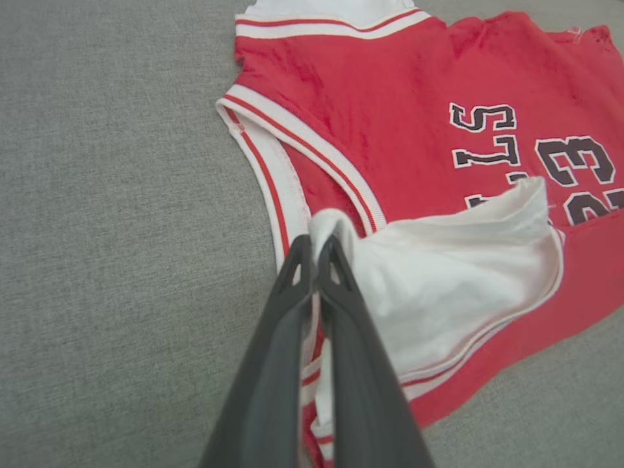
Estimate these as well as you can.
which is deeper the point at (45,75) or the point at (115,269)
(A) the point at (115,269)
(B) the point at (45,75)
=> (B) the point at (45,75)
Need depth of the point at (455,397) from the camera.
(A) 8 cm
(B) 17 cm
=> (B) 17 cm
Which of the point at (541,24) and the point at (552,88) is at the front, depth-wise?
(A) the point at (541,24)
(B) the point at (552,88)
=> (B) the point at (552,88)
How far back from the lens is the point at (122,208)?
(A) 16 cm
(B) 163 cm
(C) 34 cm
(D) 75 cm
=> (A) 16 cm
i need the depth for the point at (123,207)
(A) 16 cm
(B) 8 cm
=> (A) 16 cm
